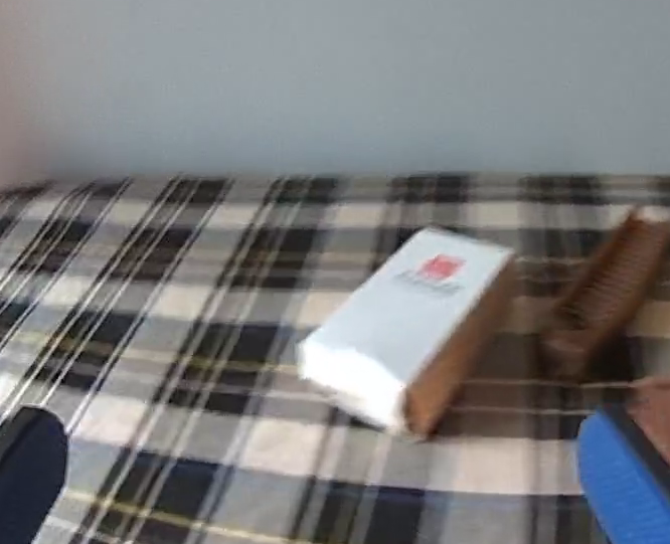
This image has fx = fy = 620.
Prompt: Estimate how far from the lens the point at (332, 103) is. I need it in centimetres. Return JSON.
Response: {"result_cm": 33.0}

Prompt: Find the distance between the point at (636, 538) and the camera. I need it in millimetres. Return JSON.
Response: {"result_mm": 86}

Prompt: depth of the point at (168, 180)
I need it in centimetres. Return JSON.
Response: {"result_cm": 36.6}

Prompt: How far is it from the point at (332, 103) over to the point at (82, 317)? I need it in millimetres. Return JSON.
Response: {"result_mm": 174}

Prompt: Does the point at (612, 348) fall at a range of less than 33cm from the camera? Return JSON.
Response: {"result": true}

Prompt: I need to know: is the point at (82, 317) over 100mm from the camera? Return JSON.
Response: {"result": true}

